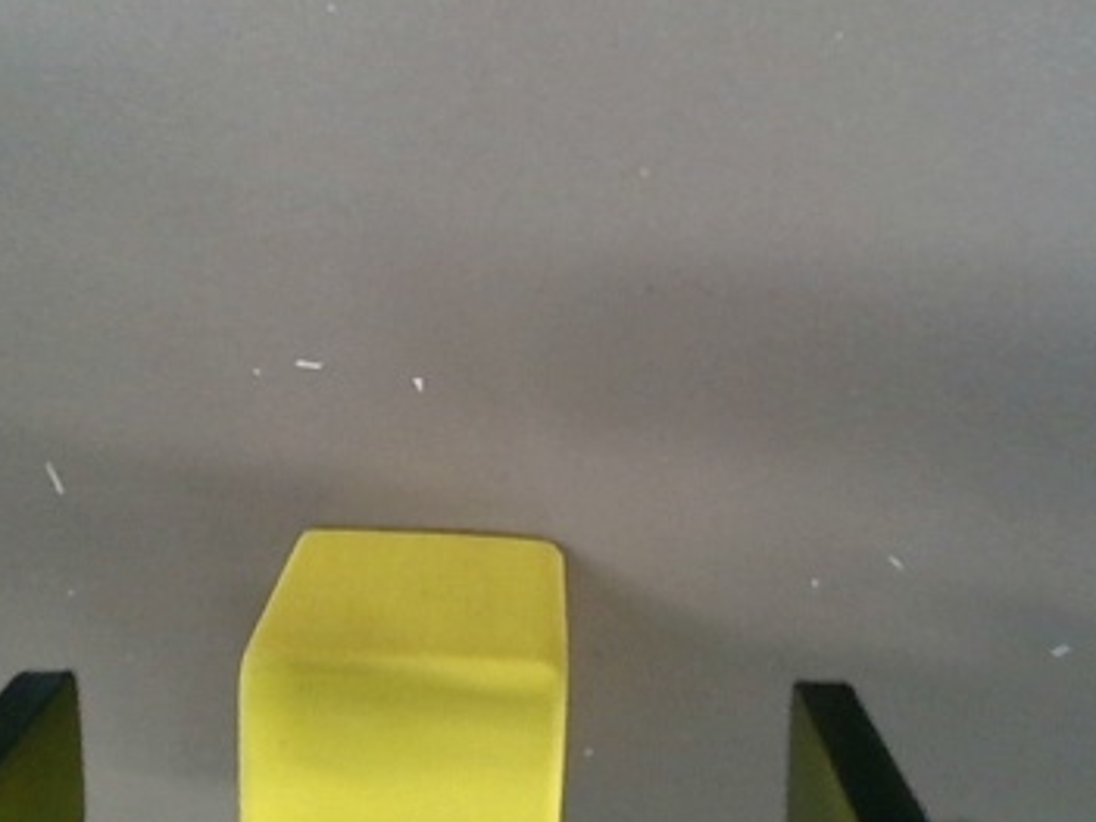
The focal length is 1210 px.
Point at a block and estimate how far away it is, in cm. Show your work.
Location: (401, 732)
Edge pixels: (239, 731), (567, 744)
Apparent size = √((567 − 239)² + (744 − 731)²) = 328 px
Physical size ≈ 4.5 cm
Distance = focal length × physical size / apparent size = 1210 × 4.5 / 328 = 16.6 cm
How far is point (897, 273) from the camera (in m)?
0.203
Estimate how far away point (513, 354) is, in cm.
20.8
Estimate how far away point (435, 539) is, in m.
0.206
